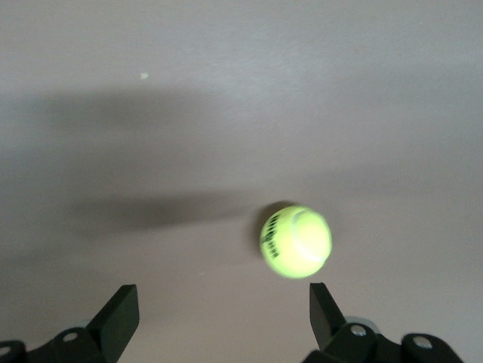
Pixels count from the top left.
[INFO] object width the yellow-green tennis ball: 0.067 meters
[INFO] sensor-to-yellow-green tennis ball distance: 0.261 meters
